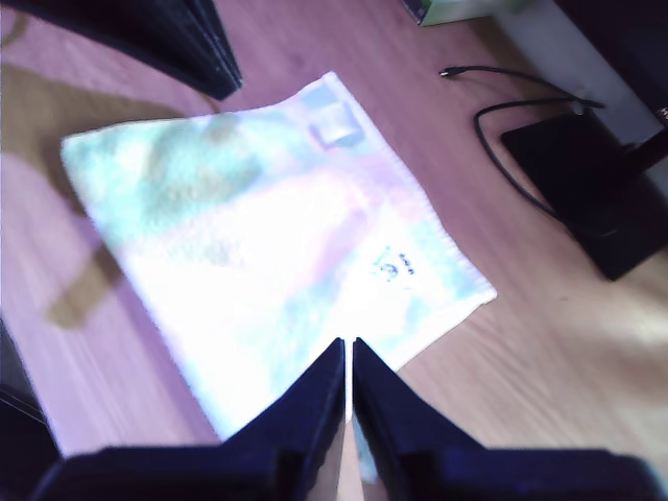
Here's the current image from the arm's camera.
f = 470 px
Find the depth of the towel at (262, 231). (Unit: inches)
13.0 inches
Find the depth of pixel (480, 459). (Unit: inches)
2.2 inches
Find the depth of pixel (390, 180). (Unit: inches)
15.4 inches
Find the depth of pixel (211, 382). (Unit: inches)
10.5 inches
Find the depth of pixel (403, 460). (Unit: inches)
2.7 inches
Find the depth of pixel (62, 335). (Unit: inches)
9.9 inches
